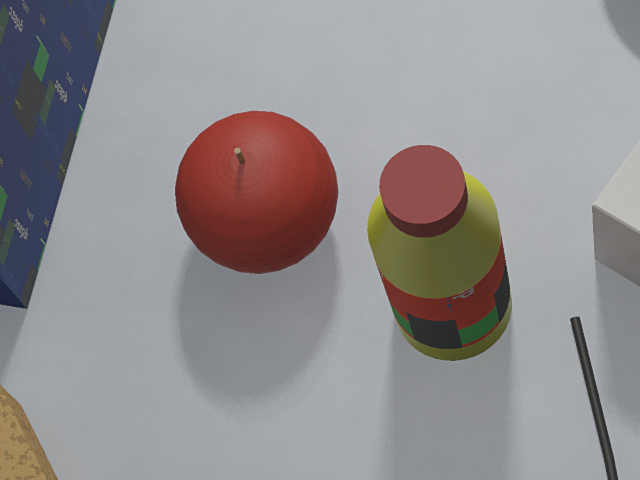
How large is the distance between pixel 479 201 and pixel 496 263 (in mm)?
32

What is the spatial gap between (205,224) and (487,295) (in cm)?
11.7

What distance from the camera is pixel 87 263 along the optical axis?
0.795 metres

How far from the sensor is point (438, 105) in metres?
0.798

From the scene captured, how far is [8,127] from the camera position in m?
0.742

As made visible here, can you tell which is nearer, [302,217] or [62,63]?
[302,217]

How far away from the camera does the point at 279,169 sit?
2.404 ft

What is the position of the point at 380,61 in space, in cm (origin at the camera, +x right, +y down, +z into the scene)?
(2.6, -7.7, 81.0)

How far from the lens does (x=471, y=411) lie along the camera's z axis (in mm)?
745

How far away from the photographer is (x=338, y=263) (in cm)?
77.8

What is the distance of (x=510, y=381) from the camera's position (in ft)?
2.452

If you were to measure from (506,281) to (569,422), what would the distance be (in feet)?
0.206

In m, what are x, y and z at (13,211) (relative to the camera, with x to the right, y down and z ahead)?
(-0.125, -0.012, 0.760)

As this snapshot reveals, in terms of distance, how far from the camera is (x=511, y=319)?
0.757 m

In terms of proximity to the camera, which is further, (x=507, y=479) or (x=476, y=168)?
(x=476, y=168)

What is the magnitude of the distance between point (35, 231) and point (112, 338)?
0.183 ft

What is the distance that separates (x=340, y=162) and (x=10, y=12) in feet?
0.511

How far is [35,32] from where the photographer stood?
2.478 feet

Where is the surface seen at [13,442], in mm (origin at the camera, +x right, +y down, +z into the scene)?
(-121, 80, 737)

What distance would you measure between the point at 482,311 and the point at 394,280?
4.8 cm

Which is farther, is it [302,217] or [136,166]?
[136,166]
